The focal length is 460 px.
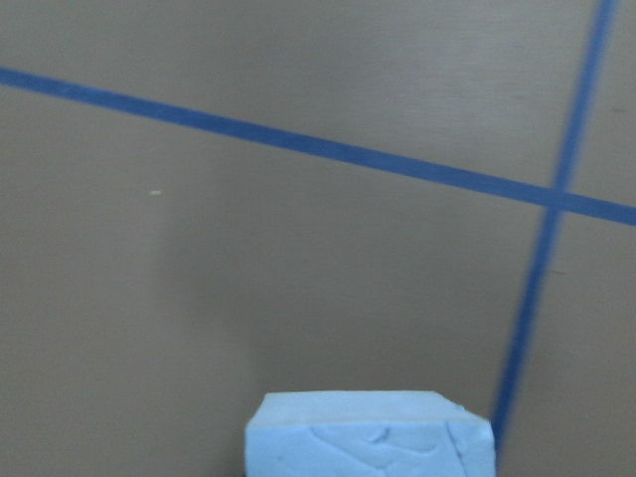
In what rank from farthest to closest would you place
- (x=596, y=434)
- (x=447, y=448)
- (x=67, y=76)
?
(x=67, y=76), (x=596, y=434), (x=447, y=448)

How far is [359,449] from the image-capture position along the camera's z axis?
11.2 centimetres

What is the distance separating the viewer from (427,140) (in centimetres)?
23.8

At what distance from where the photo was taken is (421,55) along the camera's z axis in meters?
0.244

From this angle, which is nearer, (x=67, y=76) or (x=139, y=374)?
(x=139, y=374)

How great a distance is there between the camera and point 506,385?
0.728 feet

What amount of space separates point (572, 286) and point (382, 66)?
0.149 metres

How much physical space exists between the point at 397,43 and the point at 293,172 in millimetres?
90

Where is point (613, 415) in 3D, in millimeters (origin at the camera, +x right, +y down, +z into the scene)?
(142, 86, 219)

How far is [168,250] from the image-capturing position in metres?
0.232

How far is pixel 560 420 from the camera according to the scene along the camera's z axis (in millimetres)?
219

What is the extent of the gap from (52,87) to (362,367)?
21.9 centimetres

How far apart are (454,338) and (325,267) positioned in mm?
72

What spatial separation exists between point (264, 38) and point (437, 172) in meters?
0.117

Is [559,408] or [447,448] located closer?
[447,448]

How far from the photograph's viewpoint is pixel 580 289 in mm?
227

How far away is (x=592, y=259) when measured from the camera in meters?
0.229

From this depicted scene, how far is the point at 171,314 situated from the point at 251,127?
0.104 m

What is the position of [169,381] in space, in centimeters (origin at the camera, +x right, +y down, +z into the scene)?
(-7.3, 7.1, 22.4)

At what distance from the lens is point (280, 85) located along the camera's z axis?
243 millimetres

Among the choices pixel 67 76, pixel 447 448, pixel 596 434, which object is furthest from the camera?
pixel 67 76

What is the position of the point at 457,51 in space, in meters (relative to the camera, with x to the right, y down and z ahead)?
(0.074, -0.099, 0.244)
